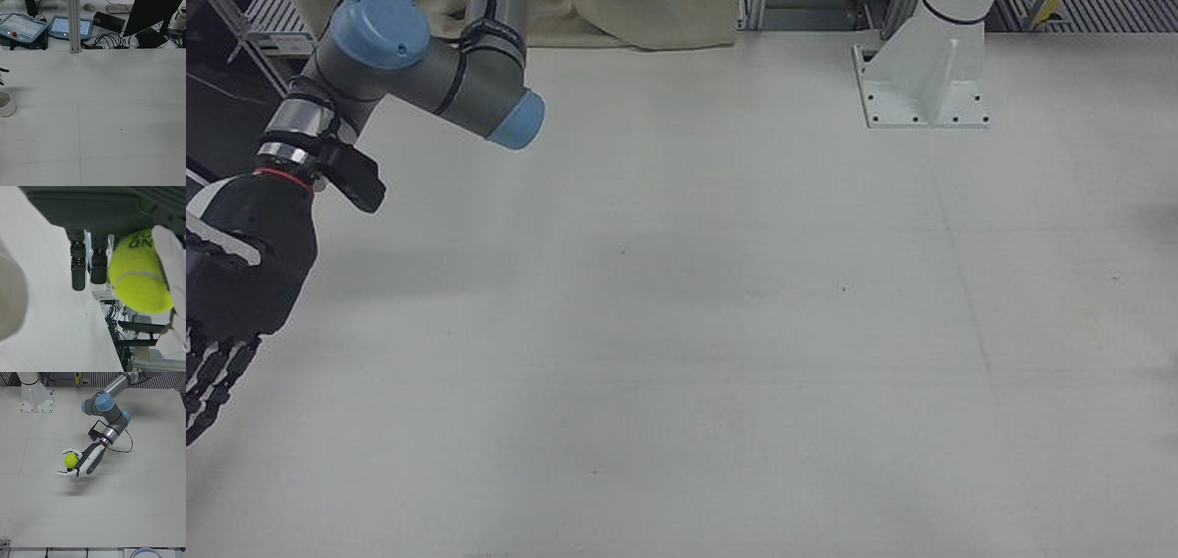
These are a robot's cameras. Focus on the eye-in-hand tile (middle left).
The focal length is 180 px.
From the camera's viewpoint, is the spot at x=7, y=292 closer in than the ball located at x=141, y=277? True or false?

False

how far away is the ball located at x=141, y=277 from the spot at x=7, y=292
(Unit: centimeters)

Straight line: 19.0 centimeters.

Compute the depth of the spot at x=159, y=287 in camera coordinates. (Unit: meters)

0.099 meters or so.

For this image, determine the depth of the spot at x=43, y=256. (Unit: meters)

Approximately 0.414 meters.

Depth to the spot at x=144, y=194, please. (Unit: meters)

It's roughly 0.063 meters from the lens.

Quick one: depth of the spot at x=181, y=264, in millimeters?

75 millimeters, roughly.

